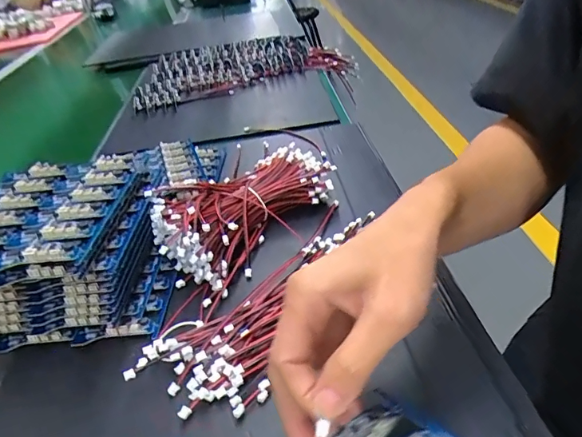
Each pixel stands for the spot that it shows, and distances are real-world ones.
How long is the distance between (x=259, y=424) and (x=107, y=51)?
3.374 ft

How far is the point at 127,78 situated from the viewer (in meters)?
1.117

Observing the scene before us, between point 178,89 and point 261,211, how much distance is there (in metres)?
0.487

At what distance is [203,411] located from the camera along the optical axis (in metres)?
0.303

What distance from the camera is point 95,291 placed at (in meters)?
0.347

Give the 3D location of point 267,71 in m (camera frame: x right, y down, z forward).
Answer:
(-0.046, -0.285, 0.882)

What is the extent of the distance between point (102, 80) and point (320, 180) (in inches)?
30.80

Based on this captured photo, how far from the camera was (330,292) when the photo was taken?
0.756 ft

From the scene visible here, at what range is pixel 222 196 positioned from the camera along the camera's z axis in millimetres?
451

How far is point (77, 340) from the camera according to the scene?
36.6 centimetres

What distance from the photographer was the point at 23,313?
0.356 m

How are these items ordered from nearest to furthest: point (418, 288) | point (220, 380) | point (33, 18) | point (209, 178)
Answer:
point (418, 288), point (220, 380), point (209, 178), point (33, 18)

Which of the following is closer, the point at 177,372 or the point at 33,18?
the point at 177,372

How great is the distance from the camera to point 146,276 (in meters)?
0.416

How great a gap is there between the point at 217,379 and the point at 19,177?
27.2 centimetres

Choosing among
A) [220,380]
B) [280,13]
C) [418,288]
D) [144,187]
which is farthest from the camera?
[280,13]

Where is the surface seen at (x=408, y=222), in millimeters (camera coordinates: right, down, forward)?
(65, 2, 252)

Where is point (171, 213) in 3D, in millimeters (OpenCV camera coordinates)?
(-108, -4, 410)

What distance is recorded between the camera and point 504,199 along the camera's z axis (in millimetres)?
331

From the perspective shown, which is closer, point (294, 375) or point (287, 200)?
point (294, 375)

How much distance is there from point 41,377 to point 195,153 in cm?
34.6

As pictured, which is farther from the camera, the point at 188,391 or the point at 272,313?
the point at 272,313

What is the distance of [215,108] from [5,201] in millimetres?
480
